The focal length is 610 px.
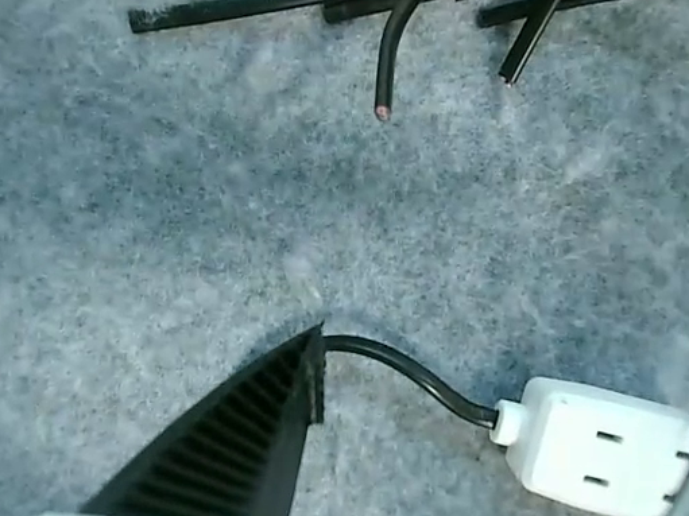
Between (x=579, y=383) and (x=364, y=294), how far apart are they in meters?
0.070

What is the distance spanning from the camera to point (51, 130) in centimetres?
23.6

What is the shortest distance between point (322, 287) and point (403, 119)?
2.42 inches

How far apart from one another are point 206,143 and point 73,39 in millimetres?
72

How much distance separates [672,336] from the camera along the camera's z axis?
0.171m

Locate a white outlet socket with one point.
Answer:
(602, 447)

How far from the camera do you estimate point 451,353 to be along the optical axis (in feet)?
0.612

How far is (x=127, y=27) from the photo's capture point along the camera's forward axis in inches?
9.12

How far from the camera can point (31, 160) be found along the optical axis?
0.237m

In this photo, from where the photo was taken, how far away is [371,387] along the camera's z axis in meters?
0.192

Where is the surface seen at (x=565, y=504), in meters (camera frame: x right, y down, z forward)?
(0.063, 0.070, 0.171)

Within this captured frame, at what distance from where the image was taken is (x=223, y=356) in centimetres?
20.8

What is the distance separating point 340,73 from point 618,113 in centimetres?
8.9

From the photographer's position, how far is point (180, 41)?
0.225 m

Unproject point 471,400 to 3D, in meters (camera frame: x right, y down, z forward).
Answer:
(0.038, 0.043, 0.182)
